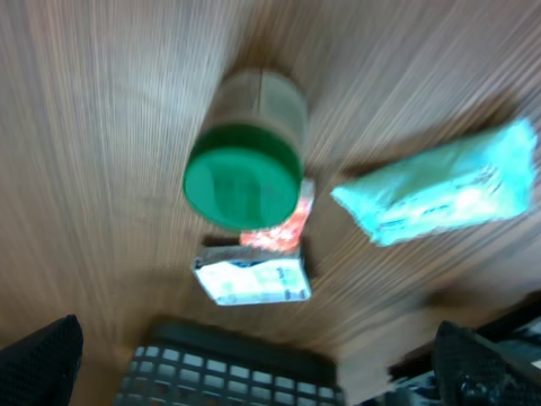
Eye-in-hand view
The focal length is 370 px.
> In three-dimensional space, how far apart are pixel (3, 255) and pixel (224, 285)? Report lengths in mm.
322
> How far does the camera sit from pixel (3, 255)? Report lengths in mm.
478
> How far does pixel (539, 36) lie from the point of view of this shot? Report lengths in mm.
204
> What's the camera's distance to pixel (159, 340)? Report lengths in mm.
537
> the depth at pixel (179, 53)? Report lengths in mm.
236
